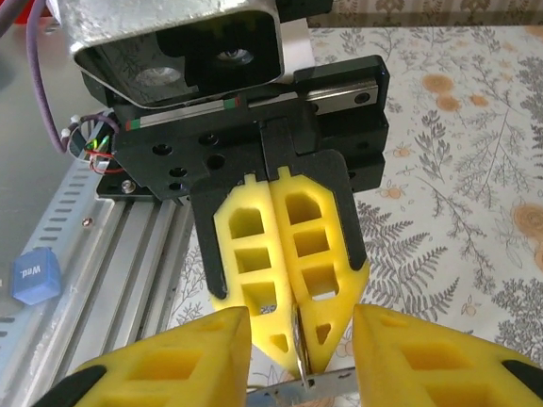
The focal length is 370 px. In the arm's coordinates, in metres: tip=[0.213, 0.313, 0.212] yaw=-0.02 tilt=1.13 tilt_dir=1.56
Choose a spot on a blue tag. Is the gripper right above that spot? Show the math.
Blue tag: at (36, 270)
Spot straight below the gripper: (303, 347)
Error right in the picture ≈ -0.218 m
Error up in the picture ≈ 0.106 m
Picture right, in the arm's axes = (cos(yaw), sin(yaw)) = (cos(-0.02), sin(-0.02)) = (1.000, -0.020)
Picture up, in the arm's axes = (-sin(yaw), cos(yaw)) = (0.020, 1.000)
Move = error right × picture right + error up × picture up = -0.218 × (1.000, -0.020) + 0.106 × (0.020, 1.000) = (-0.216, 0.110) m
Goal = tip + move = (0.213, 0.313) + (-0.216, 0.110) = (-0.003, 0.423) m
Distance to move = √((-0.216)² + 0.110²) = 0.242 m
Lined up (within 0.02 m)? 0.242 ≥ 0.02, so no
